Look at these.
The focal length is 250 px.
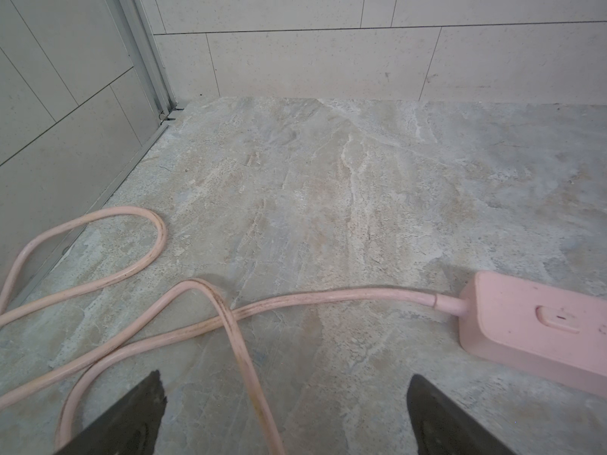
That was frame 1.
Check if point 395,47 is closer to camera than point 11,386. no
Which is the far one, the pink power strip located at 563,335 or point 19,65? point 19,65
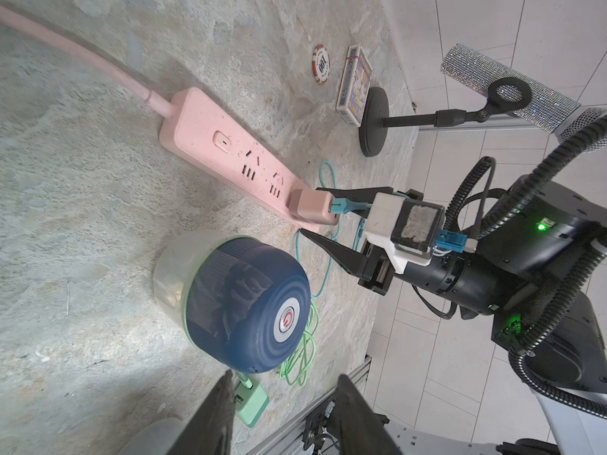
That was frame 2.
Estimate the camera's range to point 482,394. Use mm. 694 millimetres
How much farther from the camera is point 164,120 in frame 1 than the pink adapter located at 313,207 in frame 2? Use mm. 96 millimetres
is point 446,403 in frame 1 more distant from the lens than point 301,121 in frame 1 no
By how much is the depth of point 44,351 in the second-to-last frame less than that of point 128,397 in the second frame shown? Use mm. 45 millimetres
